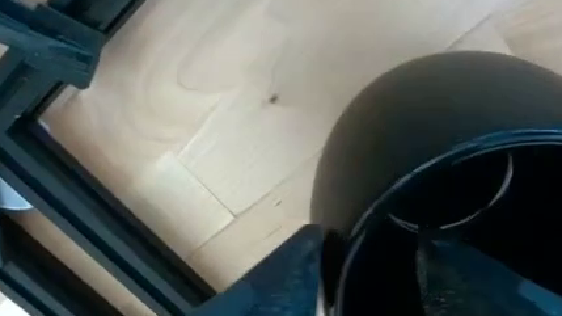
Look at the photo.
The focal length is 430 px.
**Question:** Need to know the nearer one: the spot at (x=241, y=45) or the spot at (x=225, y=217). Answer in a sentence.
**Answer:** Looking at the spot at (x=241, y=45) and the spot at (x=225, y=217), the camera sits closer to the spot at (x=241, y=45).

**Question:** Please give distance of the spot at (x=430, y=260) from the spot at (x=528, y=127). Answer in a sentence.
**Answer:** The direct distance between the spot at (x=430, y=260) and the spot at (x=528, y=127) works out to 0.035 m.

**Question:** How far off is the spot at (x=430, y=260) from whoever took this picture? Answer in a sentence.
**Answer:** The spot at (x=430, y=260) appears at a camera distance of 0.089 m.

**Question:** What's the distance to the spot at (x=463, y=291) from the camera position? Answer in a sentence.
**Answer:** From the look of it, the spot at (x=463, y=291) is 0.073 m from the camera.

